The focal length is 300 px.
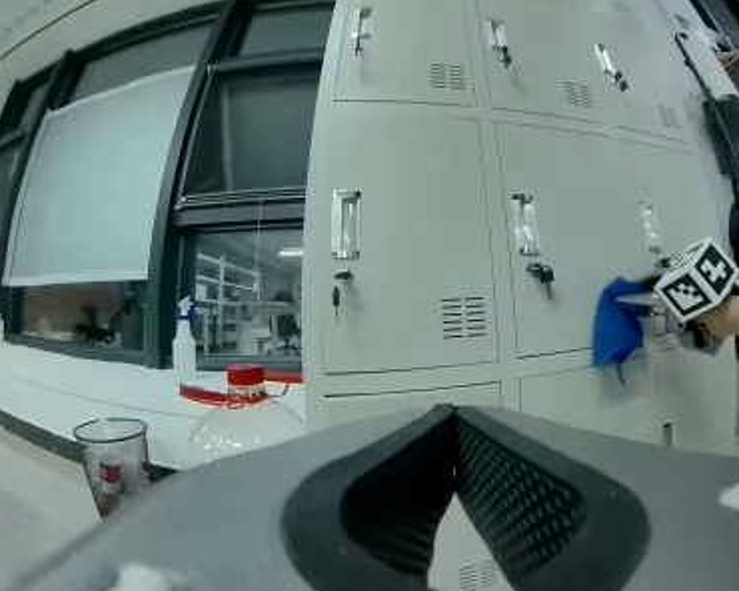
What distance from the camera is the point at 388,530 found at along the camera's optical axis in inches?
2.94

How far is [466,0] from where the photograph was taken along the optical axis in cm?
47.4

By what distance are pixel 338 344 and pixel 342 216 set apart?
18.5 centimetres

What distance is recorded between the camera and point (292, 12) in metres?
1.223

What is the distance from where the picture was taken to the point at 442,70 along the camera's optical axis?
18.13 inches

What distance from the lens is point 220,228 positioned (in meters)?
1.173

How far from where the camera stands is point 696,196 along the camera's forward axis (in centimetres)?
40.1

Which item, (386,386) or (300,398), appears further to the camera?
(300,398)

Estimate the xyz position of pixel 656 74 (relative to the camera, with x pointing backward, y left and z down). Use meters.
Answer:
(-0.429, -0.714, -0.578)

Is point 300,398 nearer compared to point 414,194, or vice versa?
point 414,194

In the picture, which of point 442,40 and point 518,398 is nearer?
point 518,398

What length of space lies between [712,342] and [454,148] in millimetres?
498

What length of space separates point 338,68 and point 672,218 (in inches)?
28.80

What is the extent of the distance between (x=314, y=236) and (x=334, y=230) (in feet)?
0.100

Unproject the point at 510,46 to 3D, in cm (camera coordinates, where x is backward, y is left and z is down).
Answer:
(-45.7, -26.7, -52.2)

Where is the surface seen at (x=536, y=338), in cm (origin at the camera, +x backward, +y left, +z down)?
(-41.2, -25.0, 7.1)

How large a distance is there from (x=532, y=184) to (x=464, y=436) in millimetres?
474

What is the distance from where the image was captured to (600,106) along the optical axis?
0.434m

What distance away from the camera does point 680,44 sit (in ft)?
2.037

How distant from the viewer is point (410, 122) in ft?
1.492

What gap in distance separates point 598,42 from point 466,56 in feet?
1.295
